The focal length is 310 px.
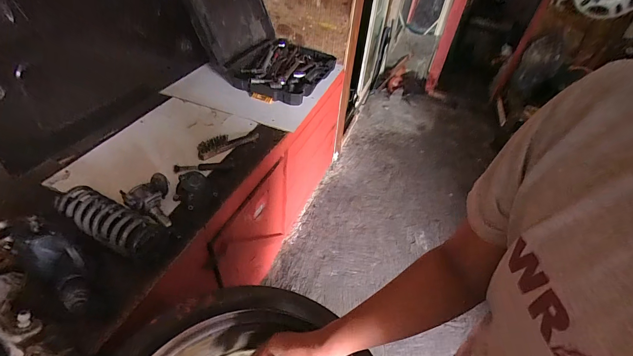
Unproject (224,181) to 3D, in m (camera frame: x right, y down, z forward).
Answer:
(-0.261, 0.010, 0.891)

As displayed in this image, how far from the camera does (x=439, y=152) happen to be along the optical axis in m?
2.148

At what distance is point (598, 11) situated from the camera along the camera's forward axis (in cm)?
185.2

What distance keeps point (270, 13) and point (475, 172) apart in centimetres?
153.4

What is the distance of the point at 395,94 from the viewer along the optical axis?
8.380 ft

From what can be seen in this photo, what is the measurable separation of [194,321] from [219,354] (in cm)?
11.4

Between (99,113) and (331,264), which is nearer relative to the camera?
(99,113)

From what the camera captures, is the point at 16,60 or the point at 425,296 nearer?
the point at 425,296

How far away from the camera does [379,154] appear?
2.112 meters

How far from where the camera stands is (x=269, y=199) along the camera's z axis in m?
1.136

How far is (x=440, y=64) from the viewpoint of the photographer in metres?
2.503

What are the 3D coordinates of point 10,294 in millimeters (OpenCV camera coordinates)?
(-568, 215, 583)

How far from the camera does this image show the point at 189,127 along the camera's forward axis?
41.88 inches

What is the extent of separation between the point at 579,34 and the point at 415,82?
1.037m

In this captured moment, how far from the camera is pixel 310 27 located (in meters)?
1.425

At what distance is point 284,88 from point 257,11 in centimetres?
52.9

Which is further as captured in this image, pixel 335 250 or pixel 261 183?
pixel 335 250

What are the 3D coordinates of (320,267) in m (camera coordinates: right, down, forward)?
(0.017, 0.421, 1.475)

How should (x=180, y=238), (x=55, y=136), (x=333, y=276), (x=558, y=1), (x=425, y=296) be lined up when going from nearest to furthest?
1. (x=425, y=296)
2. (x=180, y=238)
3. (x=55, y=136)
4. (x=333, y=276)
5. (x=558, y=1)

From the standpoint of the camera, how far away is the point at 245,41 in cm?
148.4

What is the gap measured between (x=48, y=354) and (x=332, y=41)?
4.563 feet

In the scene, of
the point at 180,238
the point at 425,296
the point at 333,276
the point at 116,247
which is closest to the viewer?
the point at 425,296

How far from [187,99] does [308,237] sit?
843 mm
